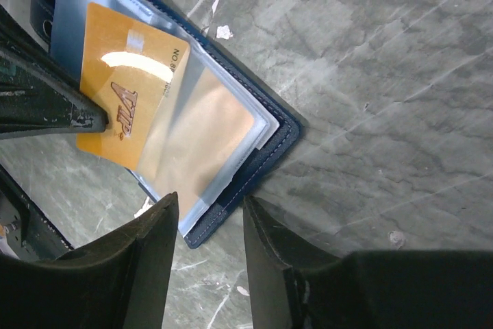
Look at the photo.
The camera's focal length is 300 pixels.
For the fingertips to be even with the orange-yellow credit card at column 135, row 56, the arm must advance 5.3 centimeters.
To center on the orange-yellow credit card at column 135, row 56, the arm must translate left.
